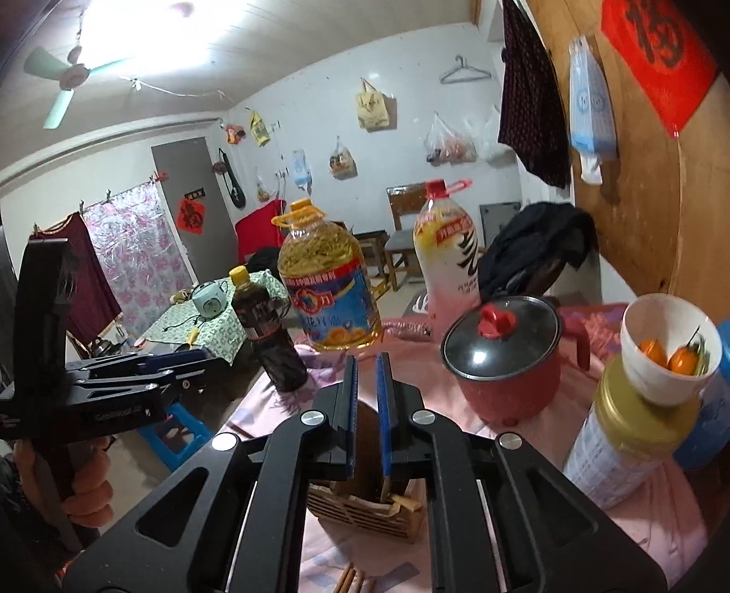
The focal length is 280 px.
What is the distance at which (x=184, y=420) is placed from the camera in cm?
113.7

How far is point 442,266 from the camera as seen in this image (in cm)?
42.3

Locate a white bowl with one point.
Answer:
(668, 349)

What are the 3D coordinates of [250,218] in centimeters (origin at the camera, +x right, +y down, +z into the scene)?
(-122.4, -77.6, 272.9)

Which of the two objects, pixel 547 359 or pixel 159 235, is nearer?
pixel 547 359

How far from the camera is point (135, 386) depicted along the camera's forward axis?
0.101m

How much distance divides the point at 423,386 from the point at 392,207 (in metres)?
2.156

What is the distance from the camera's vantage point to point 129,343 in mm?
1566

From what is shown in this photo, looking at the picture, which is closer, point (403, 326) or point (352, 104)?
point (403, 326)

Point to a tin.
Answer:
(625, 447)

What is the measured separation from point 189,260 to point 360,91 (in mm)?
2242

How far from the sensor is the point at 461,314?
45.7cm

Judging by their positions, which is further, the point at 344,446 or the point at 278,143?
the point at 278,143

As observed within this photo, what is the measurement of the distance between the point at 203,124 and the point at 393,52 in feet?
7.009

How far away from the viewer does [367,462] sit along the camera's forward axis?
0.245 m

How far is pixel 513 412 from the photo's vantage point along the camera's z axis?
1.011ft

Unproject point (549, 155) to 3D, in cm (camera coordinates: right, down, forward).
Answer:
(69.5, -51.6, 80.3)

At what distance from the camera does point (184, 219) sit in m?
2.325

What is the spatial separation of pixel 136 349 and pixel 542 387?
2321 mm
